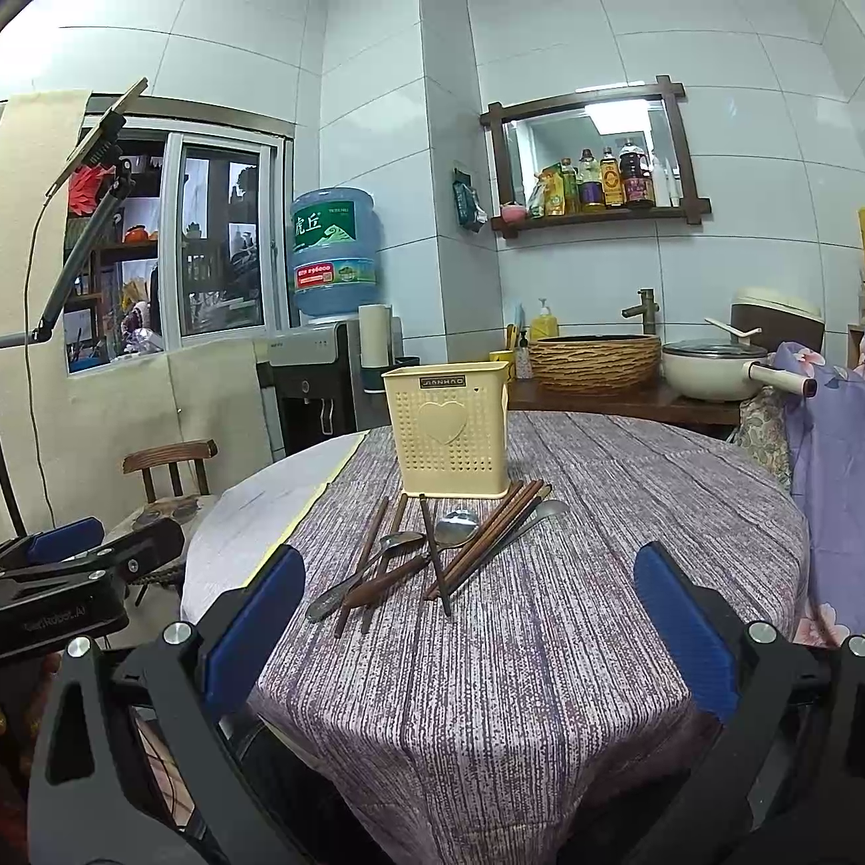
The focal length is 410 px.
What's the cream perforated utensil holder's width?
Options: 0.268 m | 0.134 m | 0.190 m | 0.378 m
0.134 m
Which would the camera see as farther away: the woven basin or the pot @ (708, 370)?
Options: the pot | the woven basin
the woven basin
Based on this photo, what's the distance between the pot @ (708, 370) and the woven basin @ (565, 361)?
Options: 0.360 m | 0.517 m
0.360 m
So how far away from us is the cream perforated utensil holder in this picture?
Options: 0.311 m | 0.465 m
0.465 m
